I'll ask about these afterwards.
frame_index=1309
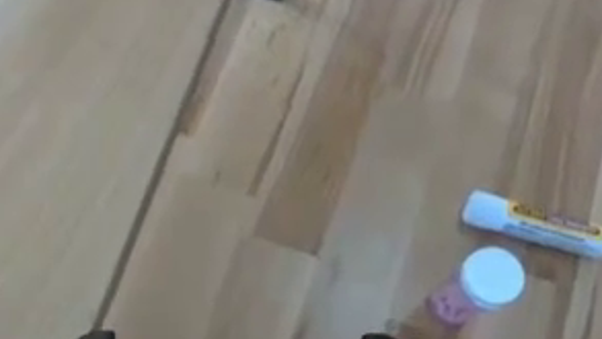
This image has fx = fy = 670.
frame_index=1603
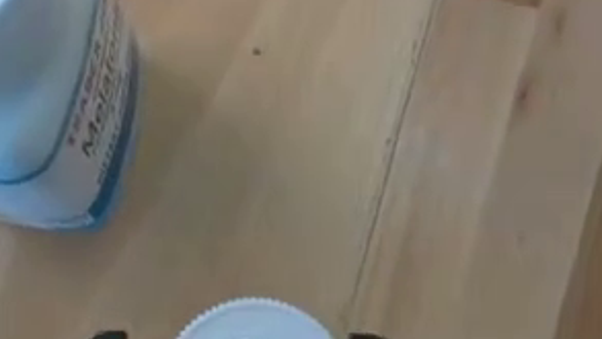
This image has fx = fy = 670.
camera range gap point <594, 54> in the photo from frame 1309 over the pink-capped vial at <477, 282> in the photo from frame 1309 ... 13.3 centimetres
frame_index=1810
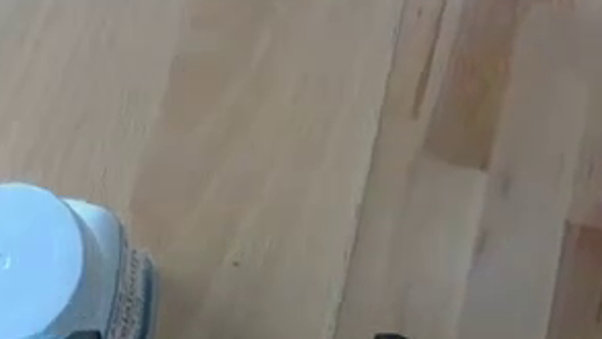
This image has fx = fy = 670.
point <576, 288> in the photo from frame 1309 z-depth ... 37.7 centimetres
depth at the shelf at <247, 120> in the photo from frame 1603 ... 16.0 centimetres
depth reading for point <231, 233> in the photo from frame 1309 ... 36.7 centimetres
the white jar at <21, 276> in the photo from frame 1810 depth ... 14.0 centimetres
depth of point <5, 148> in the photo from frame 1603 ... 9.5 centimetres
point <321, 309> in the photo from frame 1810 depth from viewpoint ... 21.9 centimetres
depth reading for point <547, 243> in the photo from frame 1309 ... 38.0 centimetres
